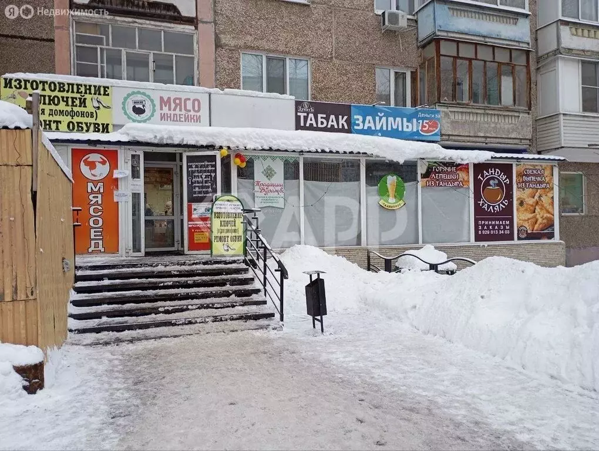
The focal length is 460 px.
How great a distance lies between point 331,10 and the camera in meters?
15.0

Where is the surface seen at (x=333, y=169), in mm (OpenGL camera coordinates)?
(941, 1536, -12703)

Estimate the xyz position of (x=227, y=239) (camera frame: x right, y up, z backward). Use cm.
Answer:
(-144, -29, -929)

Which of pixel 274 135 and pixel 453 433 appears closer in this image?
pixel 453 433

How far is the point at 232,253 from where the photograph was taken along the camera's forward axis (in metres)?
9.29

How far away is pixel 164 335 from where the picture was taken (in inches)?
271

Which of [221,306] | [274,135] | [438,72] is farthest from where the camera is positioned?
[438,72]

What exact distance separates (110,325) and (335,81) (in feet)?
35.9

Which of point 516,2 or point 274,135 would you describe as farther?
point 516,2

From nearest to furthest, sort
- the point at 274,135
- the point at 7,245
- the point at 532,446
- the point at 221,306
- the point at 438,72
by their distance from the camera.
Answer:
1. the point at 532,446
2. the point at 7,245
3. the point at 221,306
4. the point at 274,135
5. the point at 438,72

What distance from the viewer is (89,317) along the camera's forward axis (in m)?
7.17

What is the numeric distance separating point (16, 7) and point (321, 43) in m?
8.58

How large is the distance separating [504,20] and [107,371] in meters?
16.6

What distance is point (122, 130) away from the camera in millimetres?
10547

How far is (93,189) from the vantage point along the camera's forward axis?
10.5 metres

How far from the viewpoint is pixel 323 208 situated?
41.4 feet

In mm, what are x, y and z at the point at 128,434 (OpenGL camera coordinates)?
(-1395, -1706, -3779)

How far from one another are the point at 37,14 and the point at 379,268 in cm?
1133

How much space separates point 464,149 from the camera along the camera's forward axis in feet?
51.2

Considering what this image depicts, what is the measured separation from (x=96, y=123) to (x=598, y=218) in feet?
57.6

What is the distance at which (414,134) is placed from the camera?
14.6 m

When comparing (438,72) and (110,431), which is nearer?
(110,431)

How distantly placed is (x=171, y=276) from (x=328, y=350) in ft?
12.1
